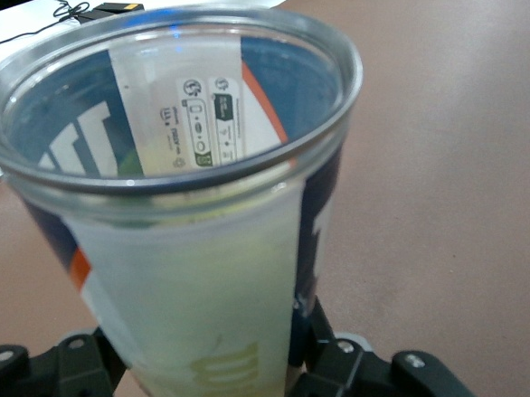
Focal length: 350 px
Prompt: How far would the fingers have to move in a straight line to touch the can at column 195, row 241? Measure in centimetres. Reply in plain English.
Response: Close to 10.8 cm.

